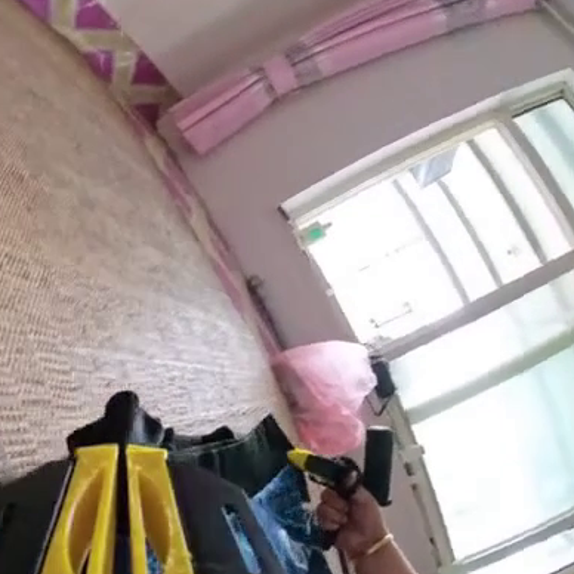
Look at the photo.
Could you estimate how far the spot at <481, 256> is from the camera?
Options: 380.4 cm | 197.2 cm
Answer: 197.2 cm
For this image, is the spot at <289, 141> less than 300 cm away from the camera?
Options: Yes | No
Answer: Yes
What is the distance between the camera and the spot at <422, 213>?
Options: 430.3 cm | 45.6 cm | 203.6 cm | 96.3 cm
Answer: 203.6 cm
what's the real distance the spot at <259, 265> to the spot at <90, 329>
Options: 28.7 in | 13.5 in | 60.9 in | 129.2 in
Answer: 60.9 in
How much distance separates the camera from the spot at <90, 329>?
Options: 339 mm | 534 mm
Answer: 339 mm
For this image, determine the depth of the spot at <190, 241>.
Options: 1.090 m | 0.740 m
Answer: 1.090 m
